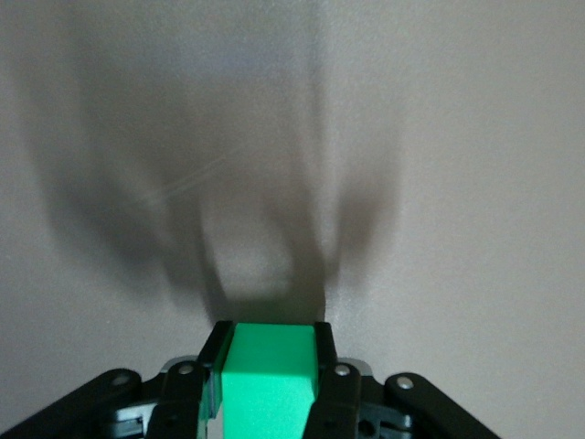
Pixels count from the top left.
Measured from the camera, the point at (356, 146) is 13.4cm away.
From where the picture was taken, the point at (345, 299) is about 15.7cm away.
The camera is separated from the point at (248, 380) by 12.4cm.
